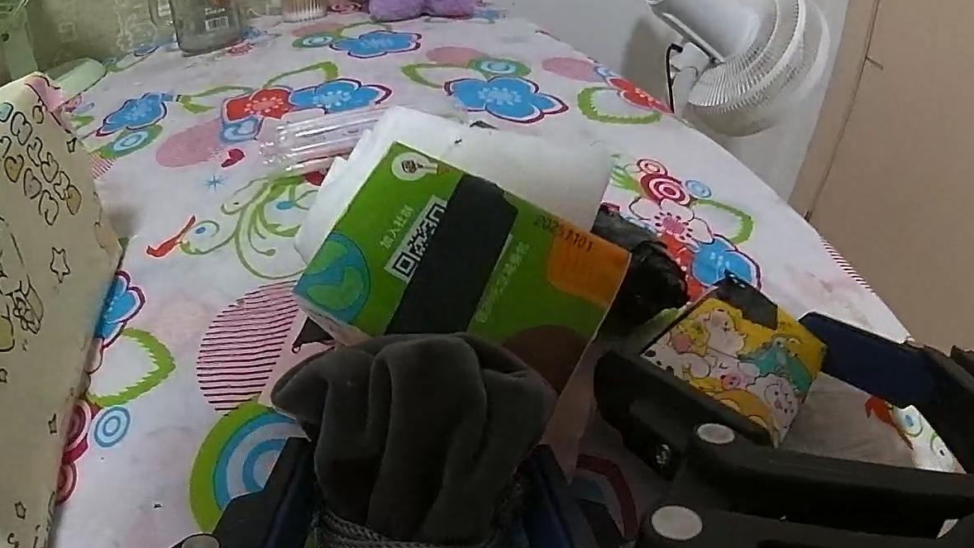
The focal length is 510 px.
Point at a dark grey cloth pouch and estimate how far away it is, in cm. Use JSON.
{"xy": [409, 430], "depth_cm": 9.2}
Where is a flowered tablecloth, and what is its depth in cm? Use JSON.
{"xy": [491, 92], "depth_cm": 32.1}
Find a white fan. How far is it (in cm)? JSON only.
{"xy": [747, 50], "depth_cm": 52.1}
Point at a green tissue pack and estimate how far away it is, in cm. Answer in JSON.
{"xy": [441, 256], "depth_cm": 12.4}
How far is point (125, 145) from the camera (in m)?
0.303
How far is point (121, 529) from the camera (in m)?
0.124
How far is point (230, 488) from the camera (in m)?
0.134
